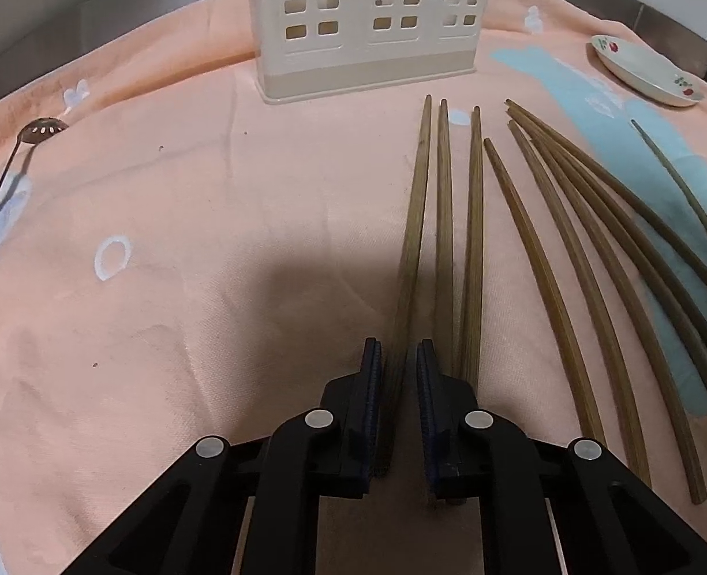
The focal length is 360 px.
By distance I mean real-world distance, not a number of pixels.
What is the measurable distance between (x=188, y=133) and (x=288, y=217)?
0.12 m

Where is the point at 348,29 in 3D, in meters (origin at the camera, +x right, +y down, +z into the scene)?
(-0.009, -0.174, 0.196)

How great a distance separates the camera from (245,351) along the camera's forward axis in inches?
5.10

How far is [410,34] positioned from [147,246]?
0.740 ft

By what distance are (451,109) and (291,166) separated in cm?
12.6

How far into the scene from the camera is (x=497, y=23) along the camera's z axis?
0.32 m

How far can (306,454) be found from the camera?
2.72 inches

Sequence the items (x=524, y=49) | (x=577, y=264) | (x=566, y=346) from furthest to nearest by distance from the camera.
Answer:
(x=524, y=49), (x=577, y=264), (x=566, y=346)

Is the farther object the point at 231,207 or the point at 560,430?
the point at 231,207

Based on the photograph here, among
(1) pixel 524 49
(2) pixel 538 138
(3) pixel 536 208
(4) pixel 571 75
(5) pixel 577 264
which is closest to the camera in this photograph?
(5) pixel 577 264

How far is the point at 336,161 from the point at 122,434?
170 mm

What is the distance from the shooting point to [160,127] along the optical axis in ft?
0.70

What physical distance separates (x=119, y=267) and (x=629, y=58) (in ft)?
2.09

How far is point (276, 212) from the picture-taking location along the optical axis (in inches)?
6.57

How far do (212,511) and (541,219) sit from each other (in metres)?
0.18

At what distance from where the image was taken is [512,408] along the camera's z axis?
11.5cm

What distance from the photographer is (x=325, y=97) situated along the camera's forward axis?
0.23 meters

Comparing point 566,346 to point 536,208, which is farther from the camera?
point 536,208

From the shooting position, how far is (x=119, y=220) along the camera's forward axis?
0.17m

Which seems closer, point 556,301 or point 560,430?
point 560,430

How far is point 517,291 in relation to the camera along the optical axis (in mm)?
142

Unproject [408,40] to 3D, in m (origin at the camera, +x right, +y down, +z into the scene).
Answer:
(0.036, -0.183, 0.216)

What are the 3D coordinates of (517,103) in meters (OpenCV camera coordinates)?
(0.129, -0.147, 0.236)
